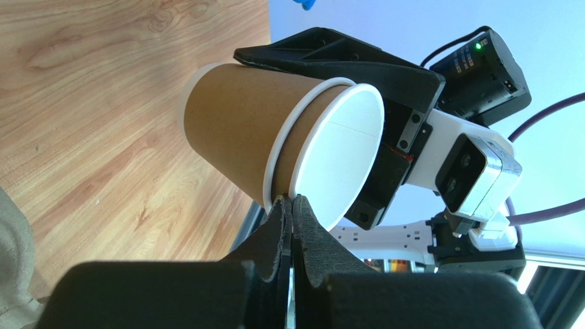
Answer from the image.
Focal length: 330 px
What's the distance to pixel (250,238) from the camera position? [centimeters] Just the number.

9.3

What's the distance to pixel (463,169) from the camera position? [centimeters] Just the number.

20.4

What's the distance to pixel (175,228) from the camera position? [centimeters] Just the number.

36.6

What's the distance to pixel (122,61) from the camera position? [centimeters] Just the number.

26.4

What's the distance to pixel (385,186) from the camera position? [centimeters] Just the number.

23.6

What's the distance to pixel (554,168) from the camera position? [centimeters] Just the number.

76.8

